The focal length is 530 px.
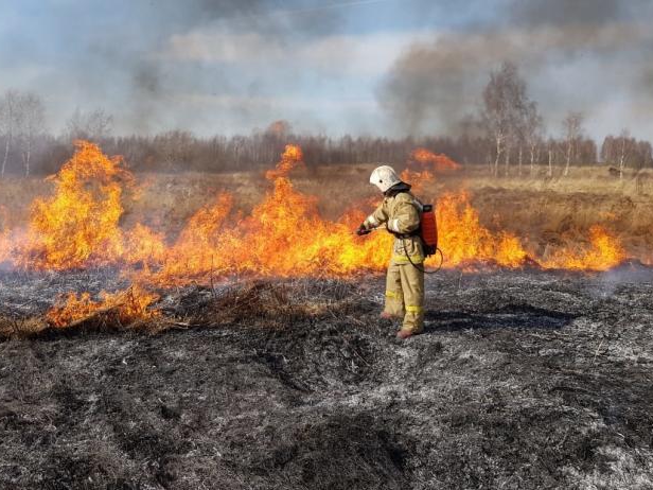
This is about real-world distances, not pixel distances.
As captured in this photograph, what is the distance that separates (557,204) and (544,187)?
2.42 m

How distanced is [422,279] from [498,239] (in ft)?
35.1

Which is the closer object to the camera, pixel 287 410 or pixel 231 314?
pixel 287 410

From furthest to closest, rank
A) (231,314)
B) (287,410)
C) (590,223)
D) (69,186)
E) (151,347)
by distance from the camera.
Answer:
(590,223) > (69,186) > (231,314) > (151,347) > (287,410)

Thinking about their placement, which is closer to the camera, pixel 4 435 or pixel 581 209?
pixel 4 435

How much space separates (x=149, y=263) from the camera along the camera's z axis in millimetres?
12845

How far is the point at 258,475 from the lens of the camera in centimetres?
401

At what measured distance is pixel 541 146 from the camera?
31934 millimetres

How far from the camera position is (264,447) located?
4.38 meters

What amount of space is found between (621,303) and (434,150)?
42.1 feet

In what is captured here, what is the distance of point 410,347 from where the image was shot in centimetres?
677

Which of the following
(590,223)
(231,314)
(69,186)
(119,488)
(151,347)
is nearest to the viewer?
(119,488)

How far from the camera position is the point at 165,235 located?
17161mm

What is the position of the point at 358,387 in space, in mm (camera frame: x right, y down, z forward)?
(351, 1551, 5788)

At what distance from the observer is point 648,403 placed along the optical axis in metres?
5.08

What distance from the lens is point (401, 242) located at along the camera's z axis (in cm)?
716

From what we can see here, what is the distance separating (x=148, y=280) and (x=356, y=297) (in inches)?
169

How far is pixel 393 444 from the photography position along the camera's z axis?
4.46 metres

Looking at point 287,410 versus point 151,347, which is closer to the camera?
point 287,410

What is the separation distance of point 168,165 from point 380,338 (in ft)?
61.0

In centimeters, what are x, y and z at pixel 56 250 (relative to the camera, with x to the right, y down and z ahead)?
(-629, 14, 1242)

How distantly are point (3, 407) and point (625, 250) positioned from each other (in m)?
17.9

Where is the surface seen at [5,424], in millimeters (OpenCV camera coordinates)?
(-2766, 1549, 4601)
